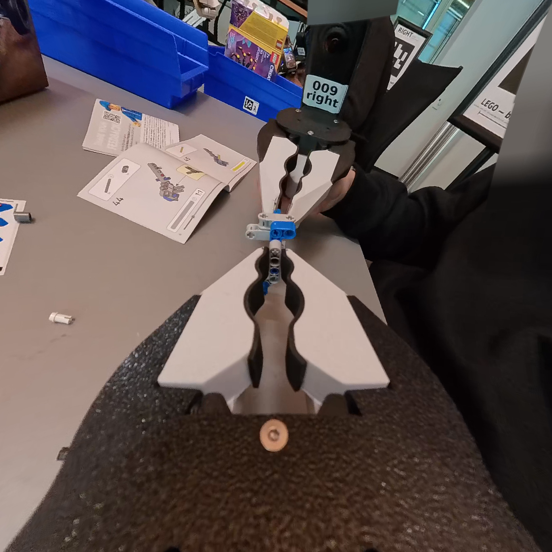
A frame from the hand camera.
The camera's distance to the point at <503, 246> comes out to 23.3 cm.
The vector from the point at <348, 377> to the point at <221, 6> has a length of 506.4 cm.
As the crow flies, the point at <507, 445> to the point at <500, 45> is 439.5 cm.
From the camera's viewpoint, the closer of the point at <507, 445> and the point at <221, 6> is the point at <507, 445>.
